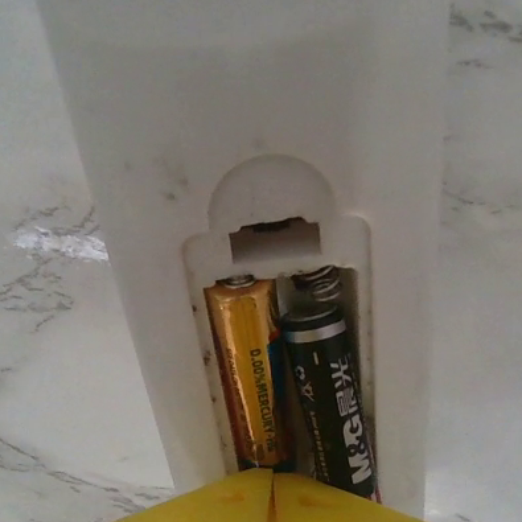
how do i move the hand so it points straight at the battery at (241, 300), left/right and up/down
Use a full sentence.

Pointing the fingers straight at the battery at (241, 300) calls for a shift of 0.2 inches to the left and 1.5 inches up.

